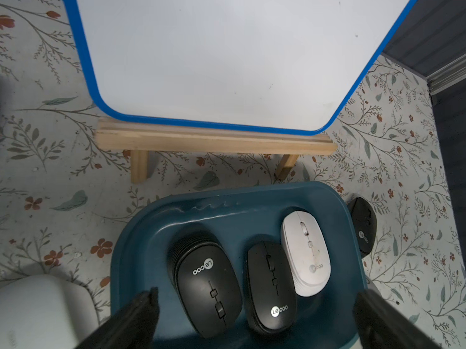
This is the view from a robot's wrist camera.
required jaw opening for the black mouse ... 5.6 centimetres
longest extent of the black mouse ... 9.6 centimetres
